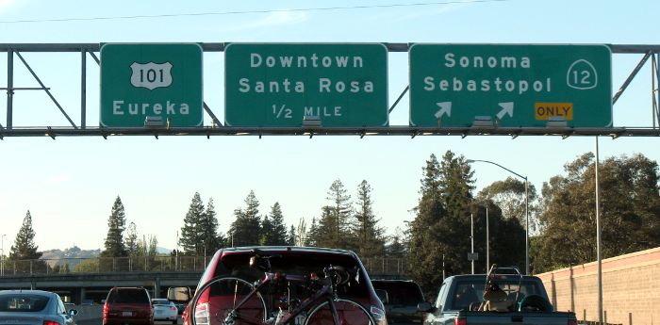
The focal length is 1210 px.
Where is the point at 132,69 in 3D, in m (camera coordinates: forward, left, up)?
(29.39, 4.80, 2.27)

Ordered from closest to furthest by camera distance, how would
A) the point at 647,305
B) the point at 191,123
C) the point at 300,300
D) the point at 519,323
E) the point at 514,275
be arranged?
1. the point at 300,300
2. the point at 519,323
3. the point at 514,275
4. the point at 191,123
5. the point at 647,305

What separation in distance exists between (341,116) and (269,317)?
18522mm

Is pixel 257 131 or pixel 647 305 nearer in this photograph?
pixel 257 131

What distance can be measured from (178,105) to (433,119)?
6219mm

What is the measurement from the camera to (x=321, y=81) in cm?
2933

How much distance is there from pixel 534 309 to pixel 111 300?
27.9 meters

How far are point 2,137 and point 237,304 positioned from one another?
20.4 m

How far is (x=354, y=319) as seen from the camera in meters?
11.2

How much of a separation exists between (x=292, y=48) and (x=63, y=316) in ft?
35.3

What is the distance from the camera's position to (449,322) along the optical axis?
16.7 meters

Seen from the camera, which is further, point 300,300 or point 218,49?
point 218,49

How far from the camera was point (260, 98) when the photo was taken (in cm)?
2952

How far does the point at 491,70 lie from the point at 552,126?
2.08 metres

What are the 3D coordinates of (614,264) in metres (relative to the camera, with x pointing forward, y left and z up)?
(55.44, -13.04, -4.67)

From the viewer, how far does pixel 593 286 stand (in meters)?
60.5

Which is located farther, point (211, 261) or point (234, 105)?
point (234, 105)

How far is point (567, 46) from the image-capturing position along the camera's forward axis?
1183 inches

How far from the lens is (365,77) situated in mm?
29562

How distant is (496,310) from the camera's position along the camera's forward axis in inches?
661

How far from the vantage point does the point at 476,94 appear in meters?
29.5

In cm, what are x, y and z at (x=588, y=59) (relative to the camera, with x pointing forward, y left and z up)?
(3014, -645, 256)

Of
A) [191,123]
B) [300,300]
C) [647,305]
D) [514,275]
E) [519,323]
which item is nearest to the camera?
[300,300]
